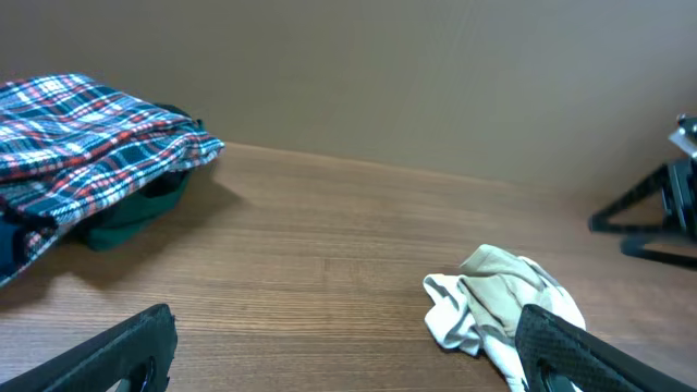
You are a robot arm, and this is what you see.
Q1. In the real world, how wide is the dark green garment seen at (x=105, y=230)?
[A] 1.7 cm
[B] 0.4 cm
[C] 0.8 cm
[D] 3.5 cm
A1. [D]

